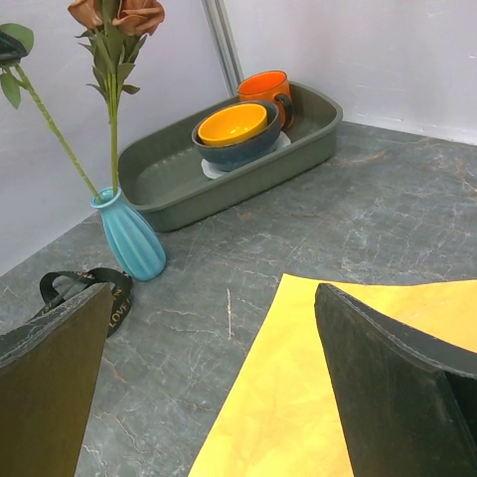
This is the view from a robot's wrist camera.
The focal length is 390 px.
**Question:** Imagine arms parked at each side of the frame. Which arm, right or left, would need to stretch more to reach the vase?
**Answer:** right

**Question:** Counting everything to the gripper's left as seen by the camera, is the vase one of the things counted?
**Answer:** yes

